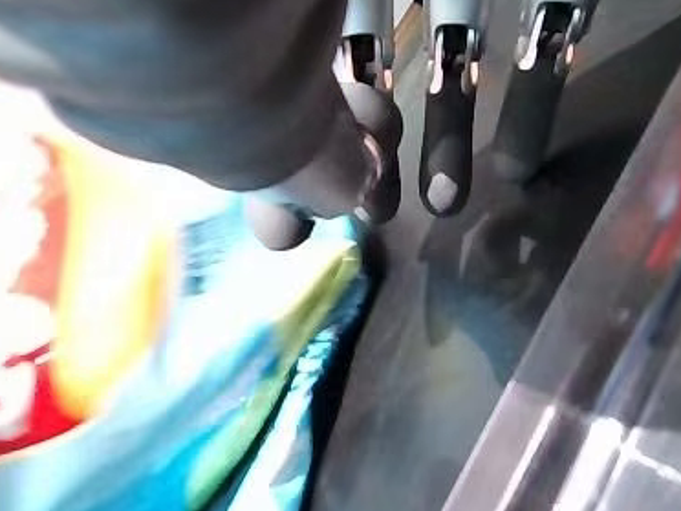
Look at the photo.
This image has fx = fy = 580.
I need to know which of the spot at x=317, y=46 and the spot at x=445, y=396 is farther from the camera.
the spot at x=445, y=396
I need to know which of the spot at x=454, y=30 and the spot at x=301, y=52 is farther from the camera.
the spot at x=454, y=30
I need to know which of the spot at x=650, y=489 and the spot at x=456, y=13 is farther from the camera.
the spot at x=456, y=13
is the camera less than 5 cm away from the spot at x=648, y=493
no
Give me the direct distance from the spot at x=317, y=46 to the spot at x=650, y=489.
10.0 cm
What's the straight distance from the spot at x=454, y=30 over to the spot at x=648, y=493?
10.7 cm
